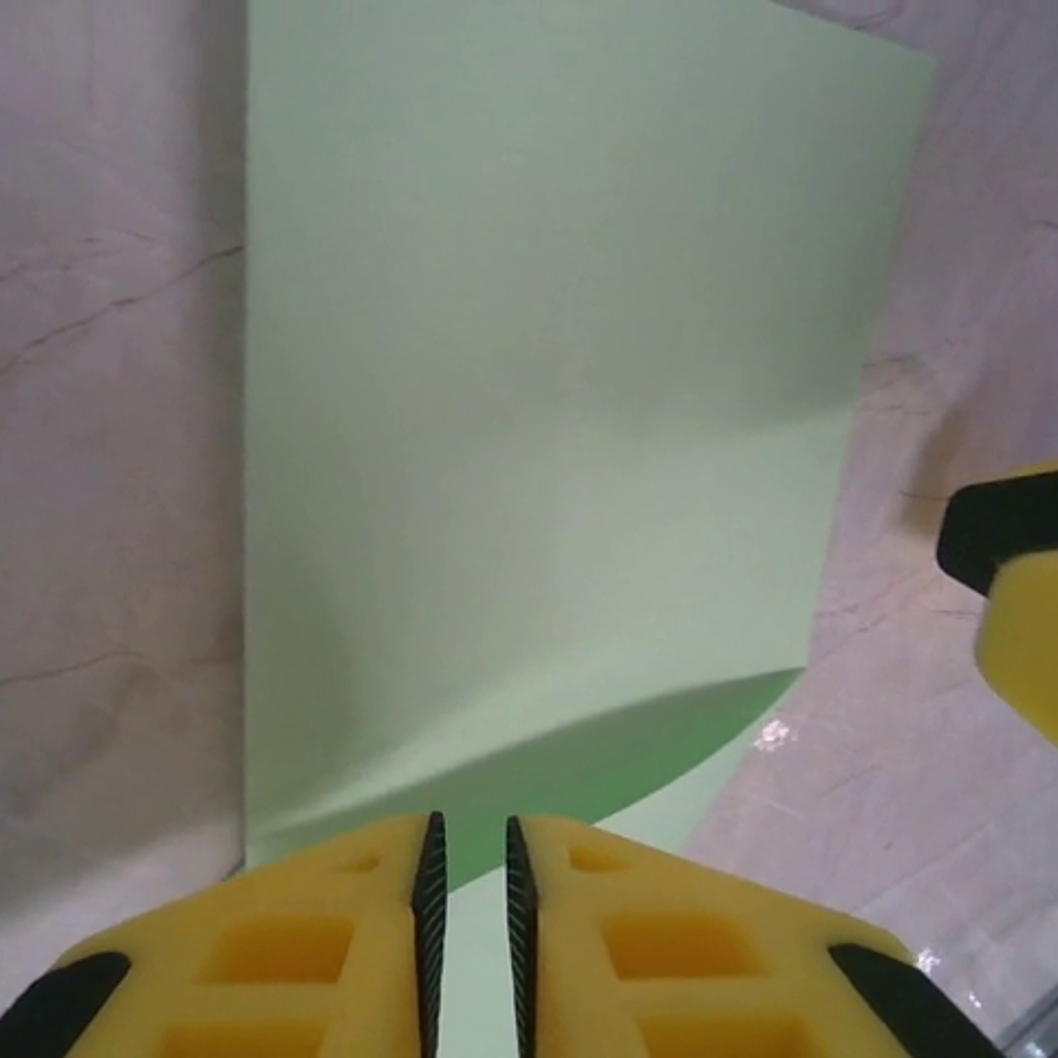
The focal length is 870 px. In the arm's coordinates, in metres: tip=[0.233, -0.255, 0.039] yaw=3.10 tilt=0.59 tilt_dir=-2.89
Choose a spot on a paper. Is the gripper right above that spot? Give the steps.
Paper: pixel (571, 241)
Spot straight below the gripper: (378, 763)
Error right in the picture ≈ 0.026 m
Error up in the picture ≈ 0.063 m
Picture right, in the arm's axes = (cos(yaw), sin(yaw)) = (cos(3.10), sin(3.10)) = (-0.999, 0.042)
Picture up, in the arm's axes = (-sin(yaw), cos(yaw)) = (-0.042, -0.999)
Move = error right × picture right + error up × picture up = 0.026 × (-0.999, 0.042) + 0.063 × (-0.042, -0.999) = (-0.029, -0.062) m
Goal = tip + move = (0.233, -0.255) + (-0.029, -0.062) = (0.204, -0.317) m
Length of the move = √((-0.029)² + (-0.062)²) = 0.068 m
Lined up (within 0.02 m)? 0.068 ≥ 0.02, so no
